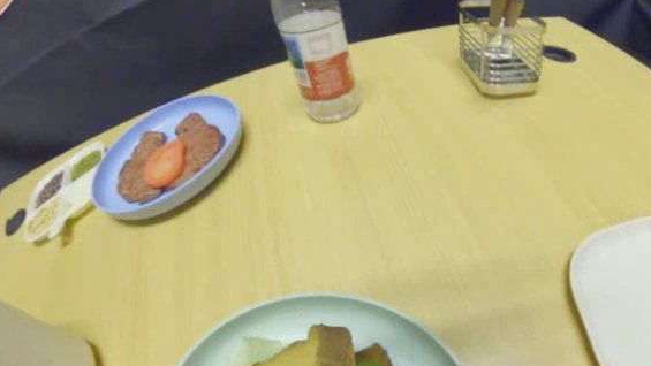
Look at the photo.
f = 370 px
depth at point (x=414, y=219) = 29.6 cm
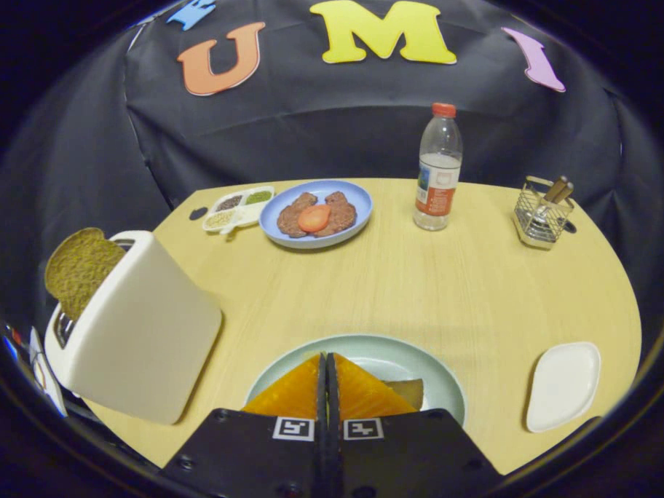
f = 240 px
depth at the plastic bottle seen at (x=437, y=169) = 29.4 cm
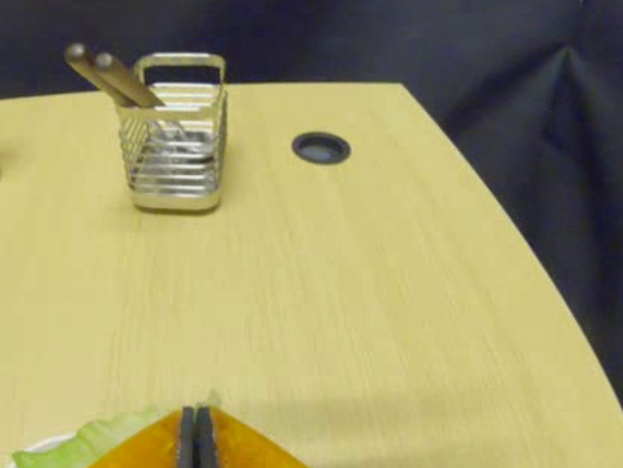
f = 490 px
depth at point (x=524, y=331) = 33.1 cm
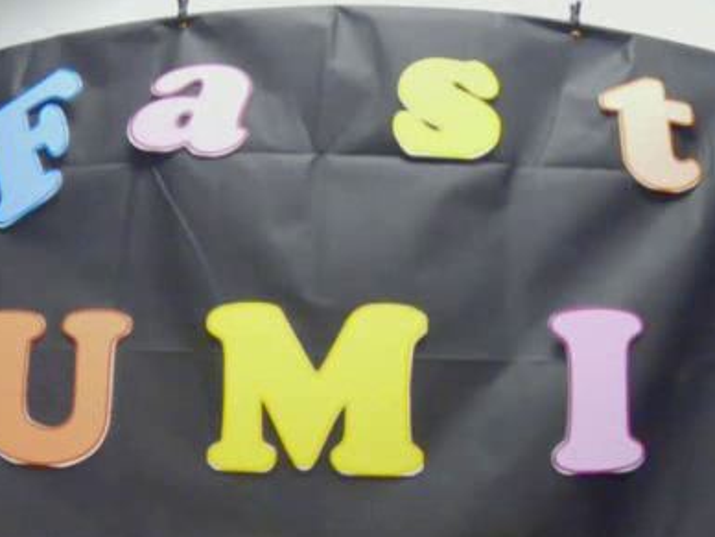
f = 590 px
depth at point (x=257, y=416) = 93.9 cm
